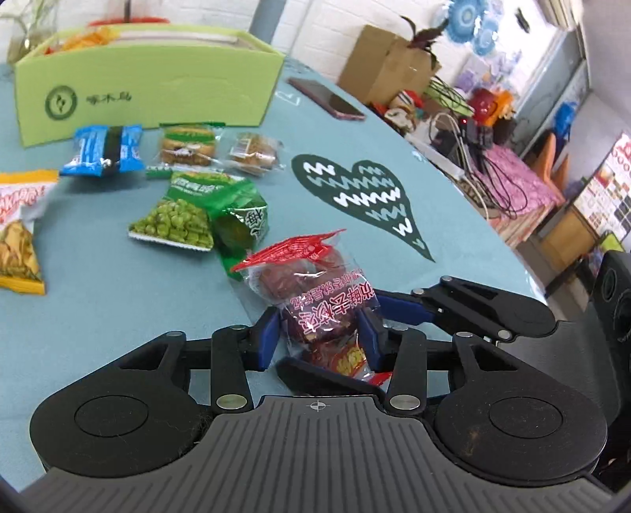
What is the depth value of the teal tablecloth at pixel column 98, row 315? Measure in mm.
=> 125 millimetres
I'd like to know the distance between the brown biscuit packet at pixel column 253, row 154 and the blue packet at pixel column 104, row 150. Measure in mm.
=> 125 millimetres
Tell me how far into the scene the phone at pixel column 325, row 102 sits, measured from the camera. Measure in mm.
=> 452 millimetres
Tell me which of the light green box at pixel column 158, row 90 and the red date packet at pixel column 311, row 288 sits nearer to the lens.
=> The red date packet
How far away from the viewer does the blue packet at pixel column 104, row 150 sit? Measure in mm.
=> 170 millimetres
Say the depth of the green pea packet at pixel column 176, row 216. Measure in mm.
=> 162 millimetres
Quick one: depth of the burger-shaped snack at pixel column 187, row 148? Measure in mm.
=> 216 millimetres
Camera distance of the brown biscuit packet at pixel column 253, row 154? Measure in mm.
=> 233 millimetres
